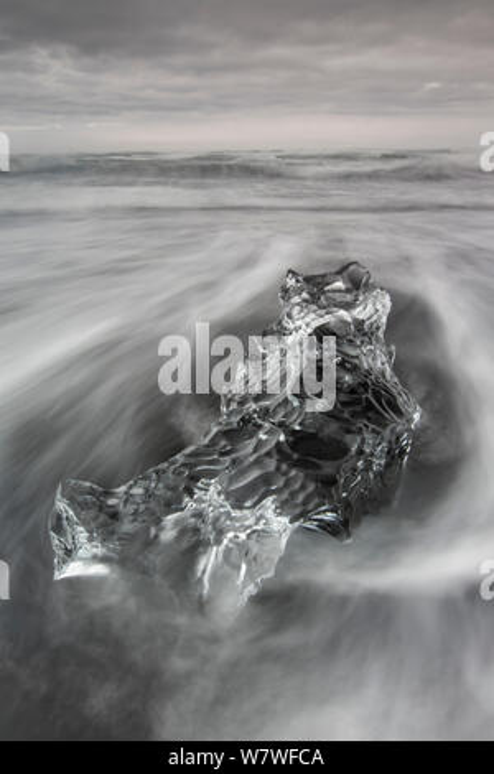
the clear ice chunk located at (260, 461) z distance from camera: 1370 millimetres.
